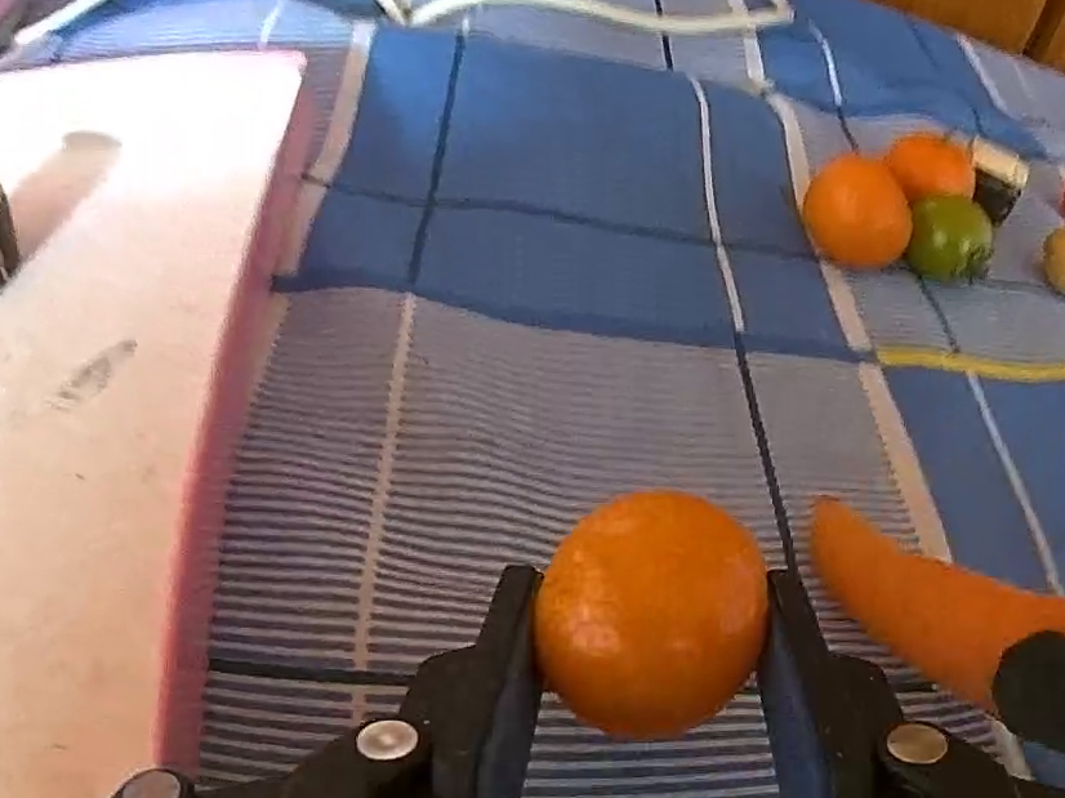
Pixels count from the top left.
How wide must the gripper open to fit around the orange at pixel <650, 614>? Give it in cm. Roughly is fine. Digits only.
3
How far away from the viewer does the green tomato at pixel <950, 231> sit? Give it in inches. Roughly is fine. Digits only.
10
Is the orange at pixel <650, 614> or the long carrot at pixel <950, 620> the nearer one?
orange
